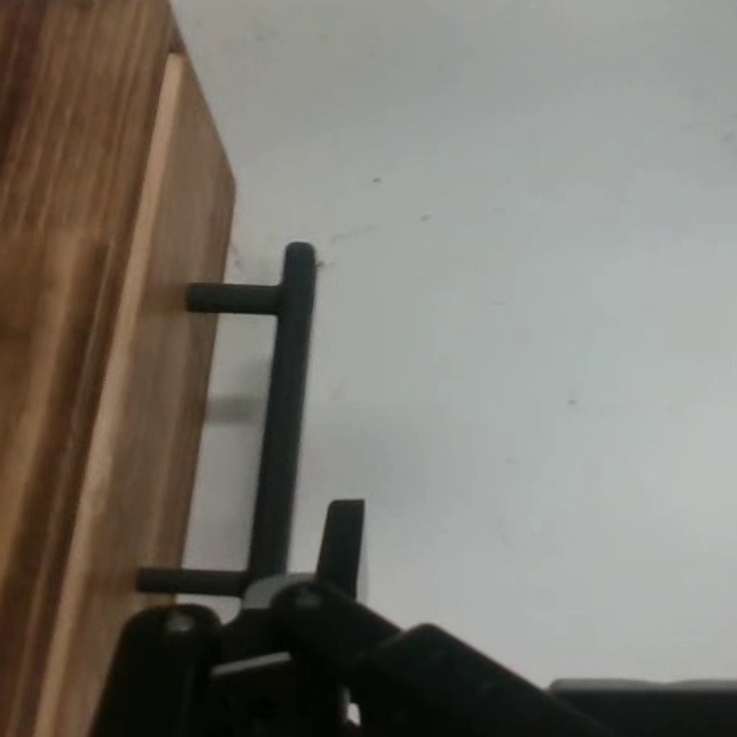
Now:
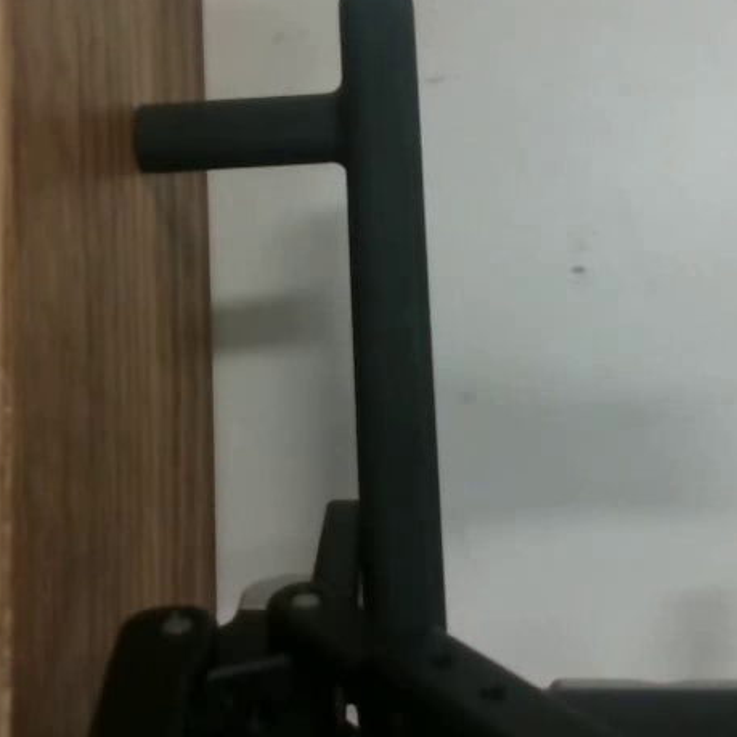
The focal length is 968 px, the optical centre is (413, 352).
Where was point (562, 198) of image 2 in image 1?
[570, 359]
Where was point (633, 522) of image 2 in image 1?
[600, 526]
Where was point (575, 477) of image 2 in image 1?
[570, 500]
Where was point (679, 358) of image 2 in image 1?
[628, 444]
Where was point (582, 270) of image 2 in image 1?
[578, 395]
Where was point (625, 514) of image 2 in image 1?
[596, 521]
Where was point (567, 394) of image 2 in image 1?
[568, 457]
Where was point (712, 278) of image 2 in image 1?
[647, 405]
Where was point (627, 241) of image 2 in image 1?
[603, 383]
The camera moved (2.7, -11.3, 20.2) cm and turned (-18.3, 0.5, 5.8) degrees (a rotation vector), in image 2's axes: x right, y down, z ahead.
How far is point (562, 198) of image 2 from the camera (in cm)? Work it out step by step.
In image 1: (570, 359)
Lens distortion: small
Without the rotation = (570, 359) rotated by (18.3, -0.5, -5.8) degrees = (553, 24)
Parallax in y = 24 - 198 = -174 px
Pixels from centre = 24 - 352 = -328 px
Depth = (focal length * move down - pixels from centre * move ahead) / parallax = (968 * (-11.3) - (-328) * 20.2) / (-174) = (-10938.4 - (-6625.6)) / (-174) = -4312.8 / (-174) = 24.8 cm
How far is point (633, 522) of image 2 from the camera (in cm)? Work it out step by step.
In image 1: (600, 526)
Lens distortion: small
Without the rotation = (600, 526) rotated by (18.3, -0.5, -5.8) degrees = (592, 195)
Parallax in y = 195 - 522 = -327 px
Pixels from centre = 195 - 352 = -157 px
Depth = (focal length * move down - pixels from centre * move ahead) / parallax = (968 * (-11.3) - (-157) * 20.2) / (-327) = (-10938.4 - (-3171.4)) / (-327) = -7767 / (-327) = 23.8 cm
